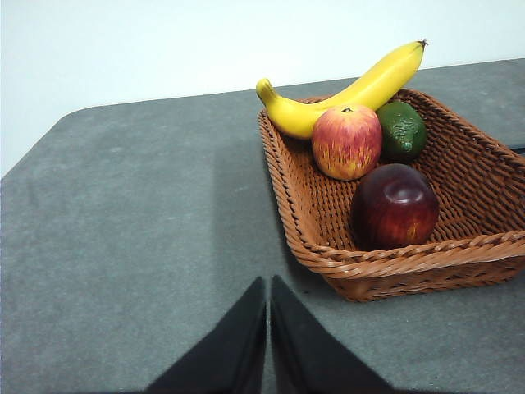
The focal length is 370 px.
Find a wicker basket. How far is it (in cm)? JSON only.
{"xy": [459, 255], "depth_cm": 20.9}
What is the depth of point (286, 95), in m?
0.659
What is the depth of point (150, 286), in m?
0.290
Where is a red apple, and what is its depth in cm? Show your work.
Pixel: (346, 142)
Opposite edges: (344, 108), (350, 180)
Size in the image = √((350 − 344)² + (180 − 108)²) = 72 px
True size ≈ 6.9 cm
Distance from the camera = focal length × true size ÷ size in the image = 370 × 6.9 ÷ 72 = 35.5 cm
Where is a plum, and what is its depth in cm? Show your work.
Pixel: (394, 206)
Opposite edges: (351, 206), (439, 206)
Size in the image = 439 − 351 = 88 px
True size ≈ 6.2 cm
Distance from the camera = focal length × true size ÷ size in the image = 370 × 6.2 ÷ 88 = 26.1 cm
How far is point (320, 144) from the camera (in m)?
0.361
